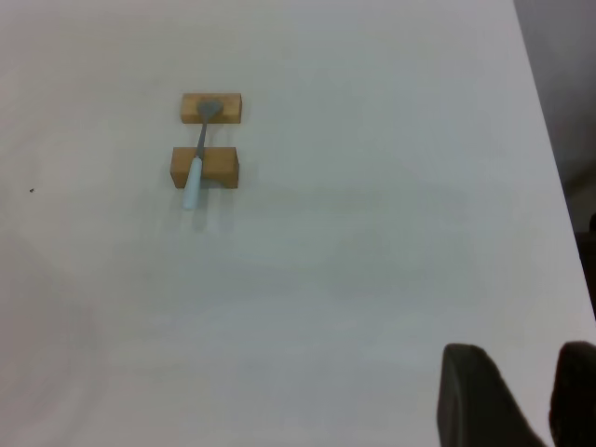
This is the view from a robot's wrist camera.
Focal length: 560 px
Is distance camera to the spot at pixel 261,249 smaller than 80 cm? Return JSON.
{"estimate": true}
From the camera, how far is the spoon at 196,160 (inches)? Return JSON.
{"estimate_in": 20.9}
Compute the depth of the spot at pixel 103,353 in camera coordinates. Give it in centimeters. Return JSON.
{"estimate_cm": 48.1}
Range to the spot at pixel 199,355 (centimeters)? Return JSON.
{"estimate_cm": 48.0}
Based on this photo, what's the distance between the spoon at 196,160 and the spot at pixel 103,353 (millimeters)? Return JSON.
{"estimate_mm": 189}
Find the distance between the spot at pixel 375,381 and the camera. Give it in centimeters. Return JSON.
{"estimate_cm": 46.8}
